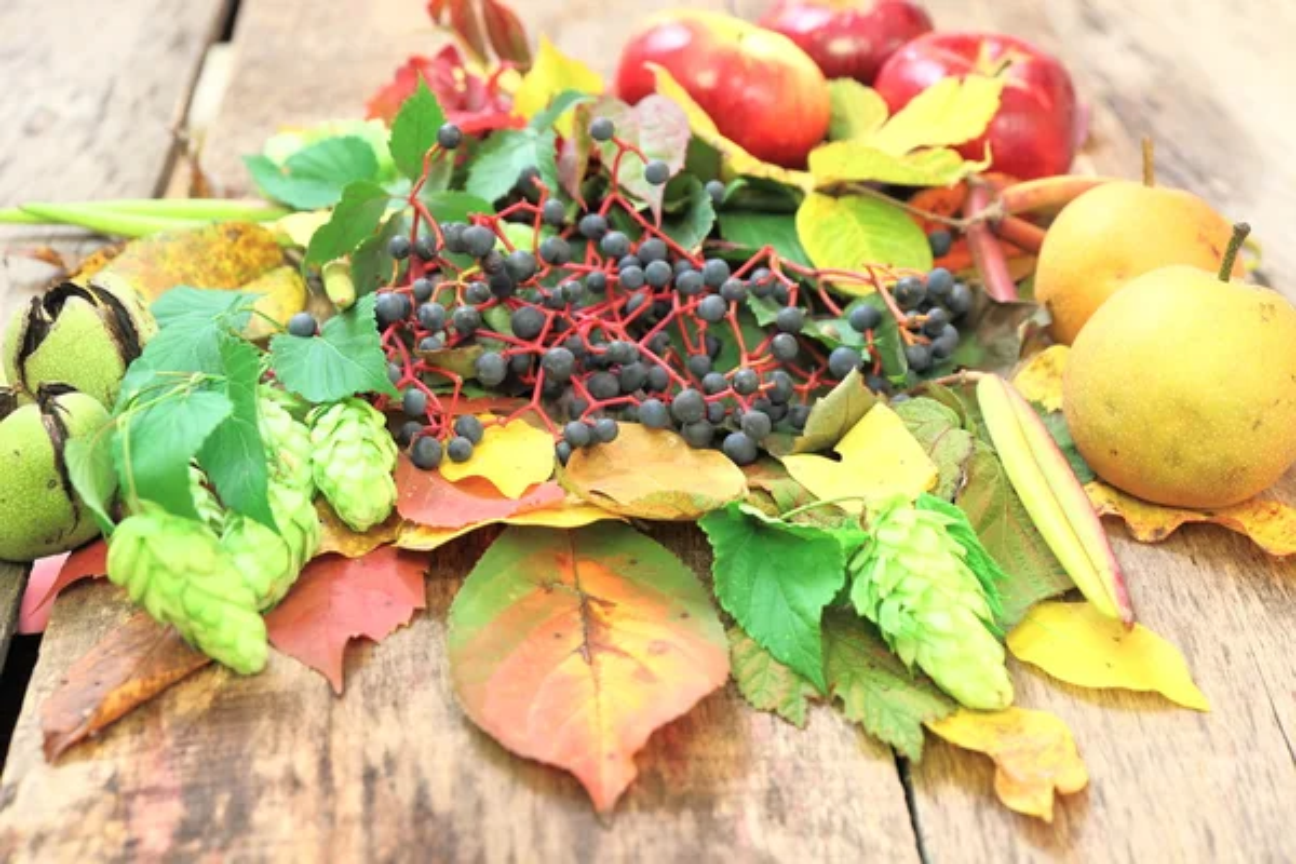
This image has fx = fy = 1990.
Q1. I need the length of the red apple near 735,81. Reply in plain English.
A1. Around 6.8 centimetres, longest side.

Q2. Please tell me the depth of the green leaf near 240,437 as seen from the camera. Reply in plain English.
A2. About 46.5 centimetres from the camera.

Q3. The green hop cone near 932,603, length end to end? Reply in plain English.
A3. around 5.5 centimetres

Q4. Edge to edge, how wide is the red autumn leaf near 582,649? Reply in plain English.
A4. I'd estimate 6.6 centimetres.

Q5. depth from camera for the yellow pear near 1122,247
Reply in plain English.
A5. Somewhere near 57.0 centimetres.

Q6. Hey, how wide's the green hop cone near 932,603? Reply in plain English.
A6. 2.6 centimetres wide.

